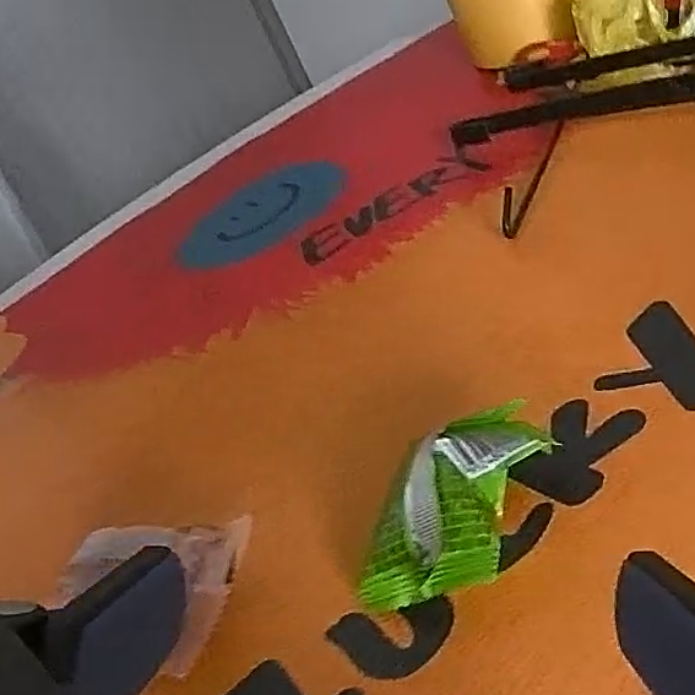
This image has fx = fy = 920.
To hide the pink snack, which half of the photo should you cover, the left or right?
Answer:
Left
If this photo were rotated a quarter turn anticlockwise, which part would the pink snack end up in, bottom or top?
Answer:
Bottom
